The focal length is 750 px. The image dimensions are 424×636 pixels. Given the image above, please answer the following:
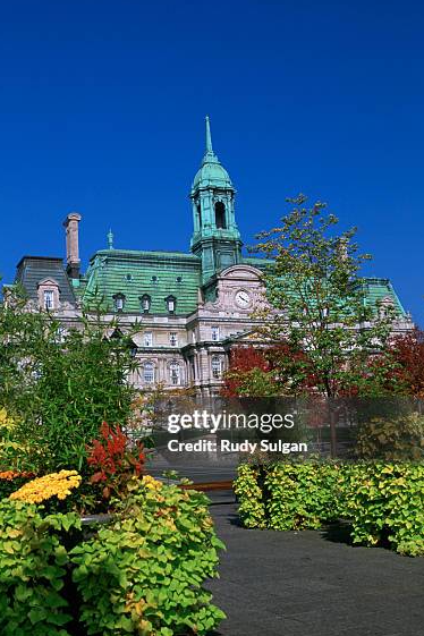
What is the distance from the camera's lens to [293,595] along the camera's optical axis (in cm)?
861

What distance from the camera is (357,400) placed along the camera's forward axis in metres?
13.1

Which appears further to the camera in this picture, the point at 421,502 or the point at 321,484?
the point at 321,484

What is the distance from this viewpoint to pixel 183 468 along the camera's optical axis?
52.6 feet

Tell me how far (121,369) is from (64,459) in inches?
46.4

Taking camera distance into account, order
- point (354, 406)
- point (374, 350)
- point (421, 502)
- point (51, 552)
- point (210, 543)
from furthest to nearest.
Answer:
point (374, 350), point (354, 406), point (421, 502), point (210, 543), point (51, 552)

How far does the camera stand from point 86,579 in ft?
19.1

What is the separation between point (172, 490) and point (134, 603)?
129 centimetres

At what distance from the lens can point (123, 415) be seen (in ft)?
25.2

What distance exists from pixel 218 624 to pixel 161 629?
1.35m

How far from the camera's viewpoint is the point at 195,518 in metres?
6.69

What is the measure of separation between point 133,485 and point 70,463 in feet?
2.59

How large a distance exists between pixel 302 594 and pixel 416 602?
4.26ft

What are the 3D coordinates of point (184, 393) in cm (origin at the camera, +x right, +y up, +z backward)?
(-249, -681, -6720)

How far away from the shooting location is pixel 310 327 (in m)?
21.2

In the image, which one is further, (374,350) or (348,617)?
(374,350)

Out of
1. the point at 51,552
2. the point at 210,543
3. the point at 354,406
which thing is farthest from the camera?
the point at 354,406

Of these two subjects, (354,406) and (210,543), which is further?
(354,406)

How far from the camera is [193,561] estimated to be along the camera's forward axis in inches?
249

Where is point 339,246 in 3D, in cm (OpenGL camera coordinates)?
(369, 207, -2175)

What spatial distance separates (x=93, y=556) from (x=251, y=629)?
2143 millimetres

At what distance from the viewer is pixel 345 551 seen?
38.0 ft

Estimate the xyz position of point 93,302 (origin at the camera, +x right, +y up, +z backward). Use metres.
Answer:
(-1.45, 0.19, -9.15)
